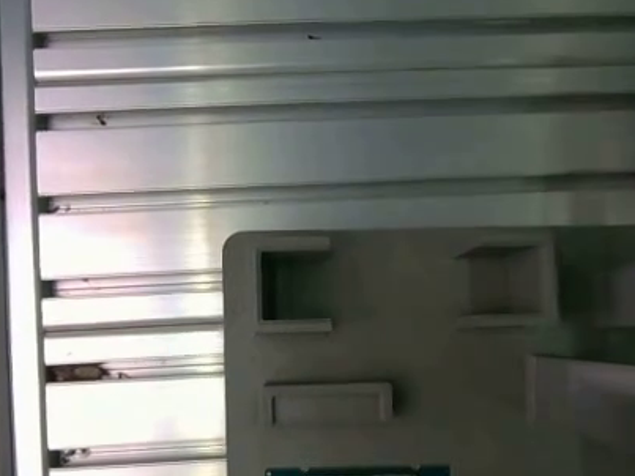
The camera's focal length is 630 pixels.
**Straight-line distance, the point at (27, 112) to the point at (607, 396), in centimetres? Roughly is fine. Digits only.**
28

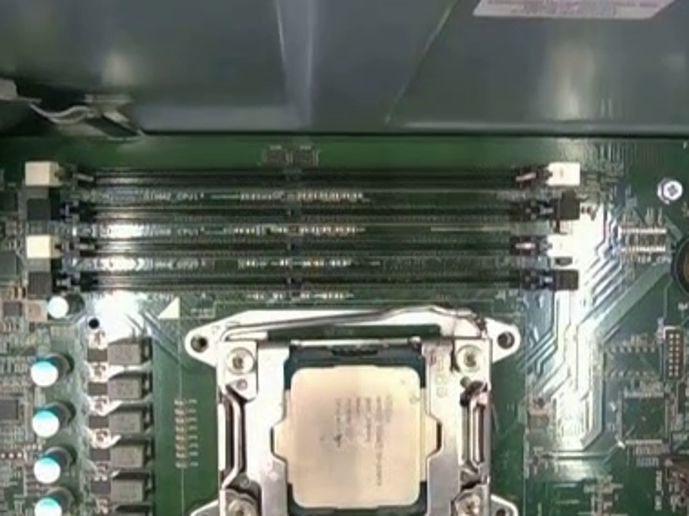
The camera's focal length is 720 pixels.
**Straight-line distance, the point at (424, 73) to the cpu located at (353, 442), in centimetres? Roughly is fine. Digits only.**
11

